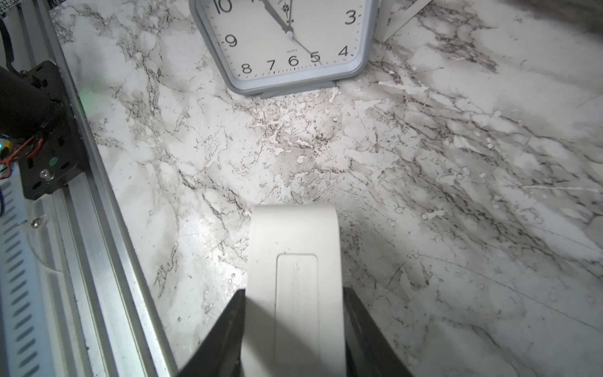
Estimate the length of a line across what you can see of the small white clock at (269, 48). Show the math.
True span ≈ 15.4 cm
Edge pixels: (208, 48), (369, 48)
Apparent span = 369 − 208 = 161 px
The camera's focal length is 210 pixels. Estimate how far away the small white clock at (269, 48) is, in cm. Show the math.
Distance from the camera = focal length × true span ÷ apparent span = 210 × 15.4 ÷ 161 = 20.1 cm
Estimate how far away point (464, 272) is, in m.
0.164
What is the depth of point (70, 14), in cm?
36.1
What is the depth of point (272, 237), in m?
0.093
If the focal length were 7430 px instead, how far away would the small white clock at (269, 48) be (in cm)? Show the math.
Distance from the camera = focal length × true span ÷ apparent span = 7430 × 15.4 ÷ 161 = 710.7 cm
